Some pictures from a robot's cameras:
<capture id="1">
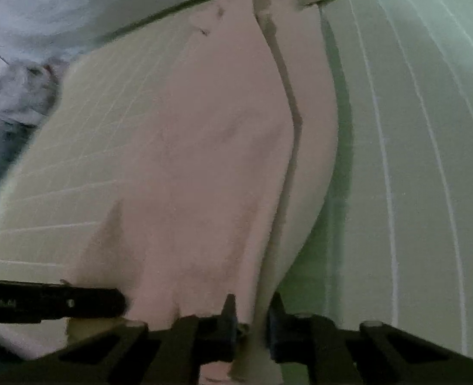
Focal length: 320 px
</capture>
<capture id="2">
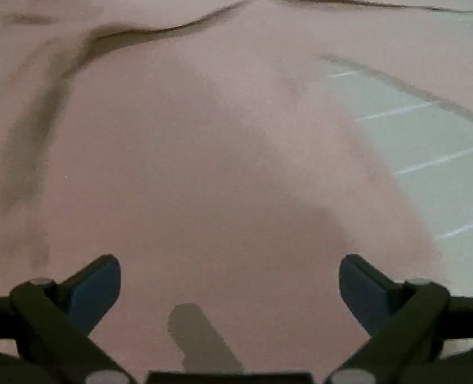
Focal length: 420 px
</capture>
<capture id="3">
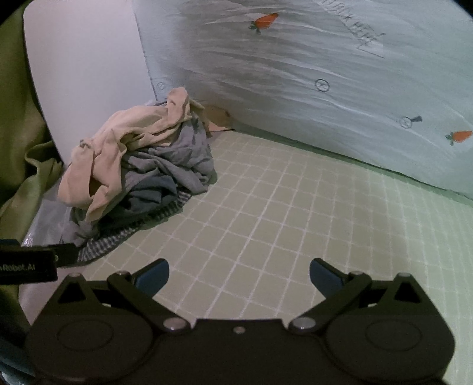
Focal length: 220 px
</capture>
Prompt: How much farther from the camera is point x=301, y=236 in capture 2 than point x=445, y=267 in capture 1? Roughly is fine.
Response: 60 mm

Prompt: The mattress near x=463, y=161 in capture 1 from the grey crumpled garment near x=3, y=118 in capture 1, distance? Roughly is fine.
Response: 752 mm

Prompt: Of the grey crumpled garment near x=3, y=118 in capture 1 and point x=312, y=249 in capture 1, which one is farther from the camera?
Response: the grey crumpled garment near x=3, y=118 in capture 1

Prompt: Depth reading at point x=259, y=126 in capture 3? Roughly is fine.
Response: 535 mm

